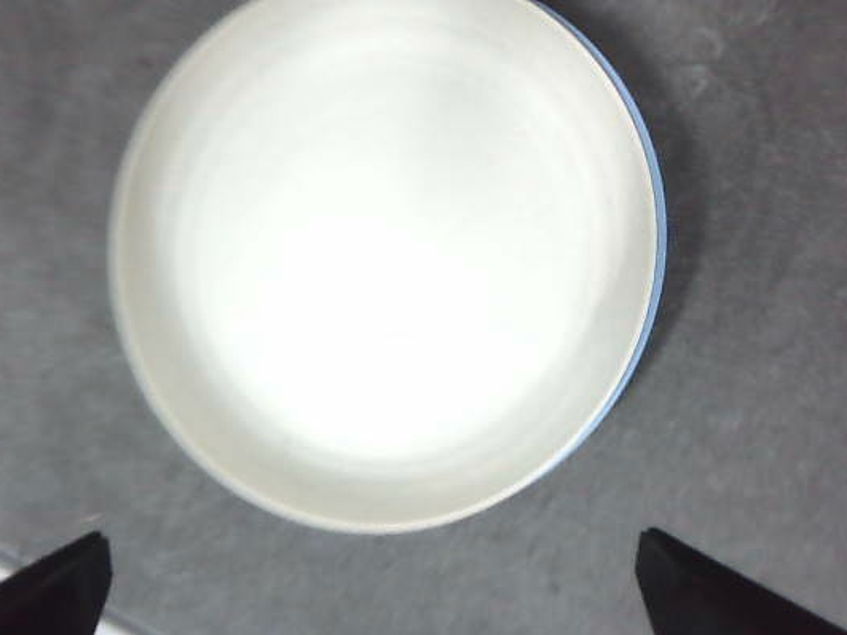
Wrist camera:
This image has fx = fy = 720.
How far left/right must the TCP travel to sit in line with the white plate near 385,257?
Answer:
Relative to the jaws, the side-to-side position of the white plate near 385,257 is 0.4 cm to the right.
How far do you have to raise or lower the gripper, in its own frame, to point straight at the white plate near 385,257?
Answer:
The vertical component of the white plate near 385,257's offset from the gripper axis, in the wrist image, is 1.2 cm up.
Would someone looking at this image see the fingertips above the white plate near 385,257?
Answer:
No.
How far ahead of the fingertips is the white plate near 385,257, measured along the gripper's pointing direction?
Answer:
The approach-axis offset between the TCP and the white plate near 385,257 is 19.0 cm.
